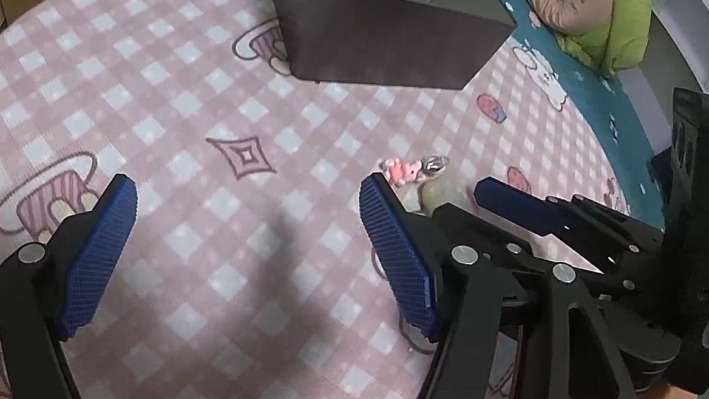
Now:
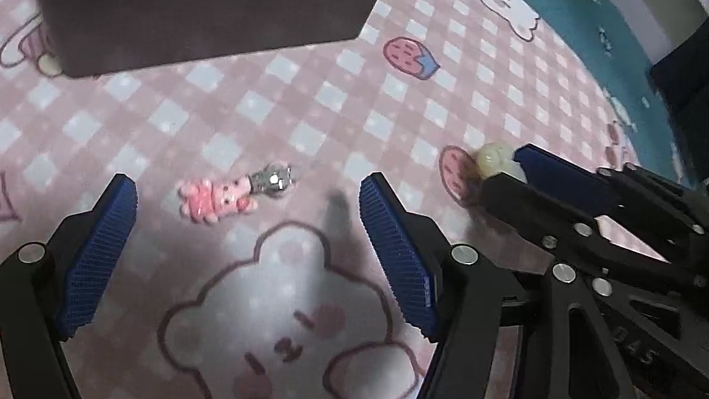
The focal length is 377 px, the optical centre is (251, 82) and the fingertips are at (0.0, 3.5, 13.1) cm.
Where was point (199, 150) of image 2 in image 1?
[387, 142]
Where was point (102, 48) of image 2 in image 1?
[321, 64]
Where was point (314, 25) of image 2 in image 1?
[439, 77]
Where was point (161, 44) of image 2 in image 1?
[357, 69]
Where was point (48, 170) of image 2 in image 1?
[295, 140]
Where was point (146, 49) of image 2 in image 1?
[348, 71]
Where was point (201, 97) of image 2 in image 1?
[384, 109]
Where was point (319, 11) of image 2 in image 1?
[442, 68]
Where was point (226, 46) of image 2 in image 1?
[392, 79]
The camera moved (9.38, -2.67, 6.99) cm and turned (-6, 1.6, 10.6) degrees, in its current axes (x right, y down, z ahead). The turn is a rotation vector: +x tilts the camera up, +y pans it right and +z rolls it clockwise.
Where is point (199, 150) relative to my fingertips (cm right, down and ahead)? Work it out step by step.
Same point in image 1: (387, 142)
Lens distortion: too large to triangulate
Depth ≈ 13.6 cm
Right of the camera = (x - centre x) · depth / focal length = (199 - 251) · 13.6 / 377 = -1.9 cm
Down from the camera = (y - centre y) · depth / focal length = (150 - 82) · 13.6 / 377 = 2.5 cm
Offset = (right, down, depth) - fingertips = (-1.9, 2.5, 13.6) - (0.0, 3.5, 13.1) = (-1.9, -1.0, 0.5) cm
Is that point where the fingertips would close? maybe
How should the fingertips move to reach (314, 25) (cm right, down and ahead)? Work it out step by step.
Same point in image 1: (439, 77)
Lens distortion: too large to triangulate
Depth ≈ 16.3 cm
Right of the camera = (x - centre x) · depth / focal length = (314 - 251) · 16.3 / 377 = 2.7 cm
Down from the camera = (y - centre y) · depth / focal length = (25 - 82) · 16.3 / 377 = -2.5 cm
Offset = (right, down, depth) - fingertips = (2.7, -2.5, 16.3) - (0.0, 3.5, 13.1) = (2.7, -6.0, 3.2) cm
Is that point where the fingertips would close? no
